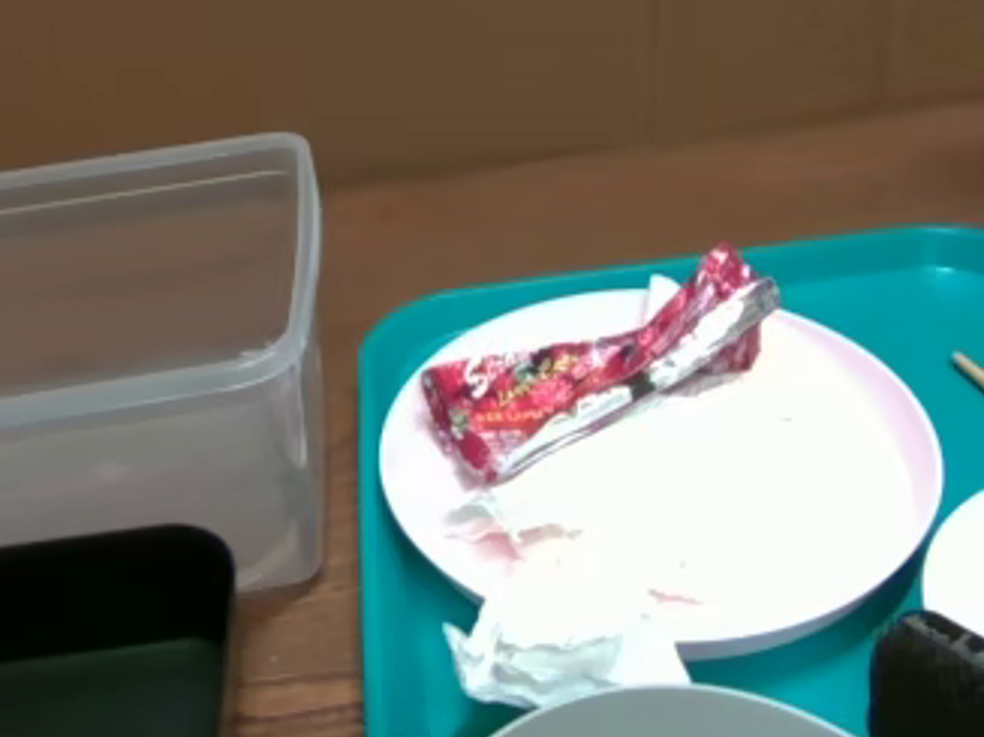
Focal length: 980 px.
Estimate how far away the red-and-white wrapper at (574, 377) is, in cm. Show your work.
Real size ≈ 13.9 cm
Endpoints: (441, 433), (777, 293)
Size in the image = √((777 - 441)² + (433 - 293)²) = 364 px
Distance = focal length × real size / size in the image = 980 × 13.9 / 364 = 37.4 cm
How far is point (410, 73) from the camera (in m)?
0.588
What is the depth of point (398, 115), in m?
0.601
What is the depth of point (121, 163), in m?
0.418
